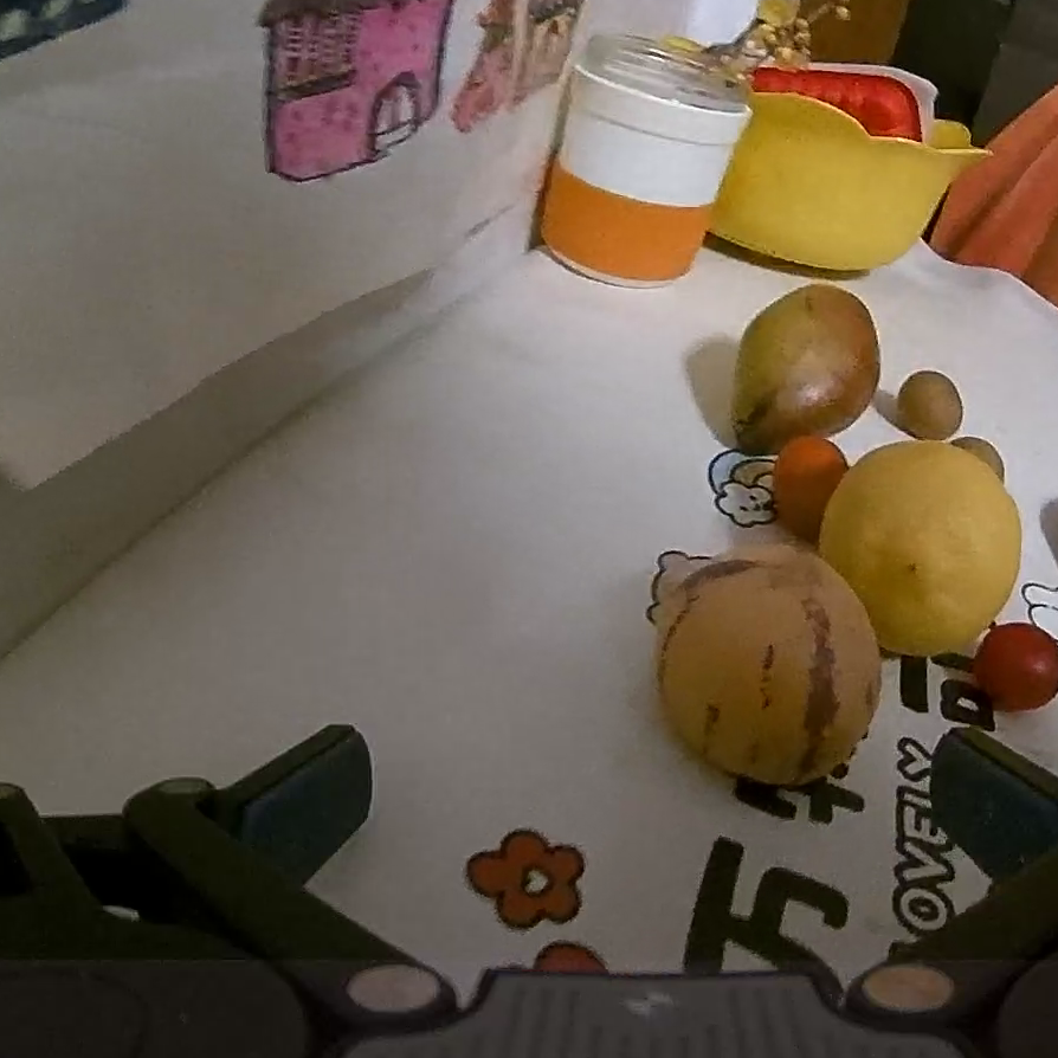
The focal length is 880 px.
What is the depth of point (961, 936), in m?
0.07
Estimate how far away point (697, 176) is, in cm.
37.7
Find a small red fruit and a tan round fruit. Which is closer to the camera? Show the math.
Small red fruit: at (1020, 664), depth ~ 21.7 cm
Tan round fruit: at (763, 643), depth ~ 16.8 cm
Comparison: 16.8 < 21.7
Closer: tan round fruit
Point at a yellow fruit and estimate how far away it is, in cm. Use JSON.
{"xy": [922, 530], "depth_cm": 20.4}
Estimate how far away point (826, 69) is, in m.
0.44
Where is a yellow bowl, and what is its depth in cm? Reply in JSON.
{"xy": [830, 194], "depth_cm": 43.2}
